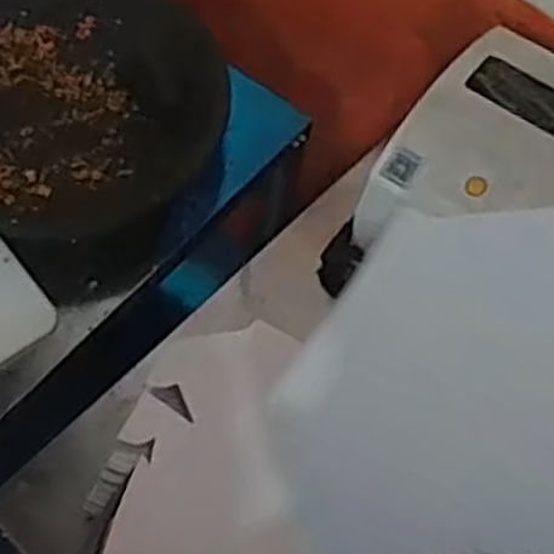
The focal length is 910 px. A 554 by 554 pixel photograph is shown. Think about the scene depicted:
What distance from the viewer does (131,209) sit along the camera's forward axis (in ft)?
2.911

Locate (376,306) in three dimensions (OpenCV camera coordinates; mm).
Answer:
(50, 15, 480)

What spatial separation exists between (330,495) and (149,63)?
0.533 metres

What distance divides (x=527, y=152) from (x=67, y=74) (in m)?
0.479

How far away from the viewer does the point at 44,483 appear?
77.3cm

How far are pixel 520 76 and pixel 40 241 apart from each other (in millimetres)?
474

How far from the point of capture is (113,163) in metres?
0.889

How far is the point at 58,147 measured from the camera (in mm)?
913

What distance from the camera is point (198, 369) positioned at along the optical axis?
82.6cm

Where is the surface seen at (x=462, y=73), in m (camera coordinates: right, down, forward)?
(0.167, -0.186, 0.847)

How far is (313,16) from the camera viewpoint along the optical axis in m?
1.169

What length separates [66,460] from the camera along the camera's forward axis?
782 millimetres

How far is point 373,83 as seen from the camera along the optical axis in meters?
1.151

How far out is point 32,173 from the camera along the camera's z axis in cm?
87.6

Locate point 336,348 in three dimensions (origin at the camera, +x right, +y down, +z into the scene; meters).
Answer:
(0.032, 0.039, 0.508)
